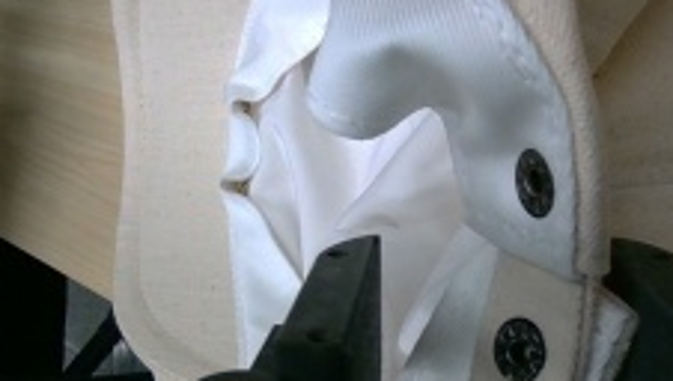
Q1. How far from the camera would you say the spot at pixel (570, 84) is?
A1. 7.4cm

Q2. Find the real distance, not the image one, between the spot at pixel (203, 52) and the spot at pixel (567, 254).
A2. 21.4cm

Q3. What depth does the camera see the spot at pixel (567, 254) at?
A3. 7.9cm

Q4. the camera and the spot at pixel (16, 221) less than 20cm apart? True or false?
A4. False

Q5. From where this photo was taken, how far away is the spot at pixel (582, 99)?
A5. 7.4cm

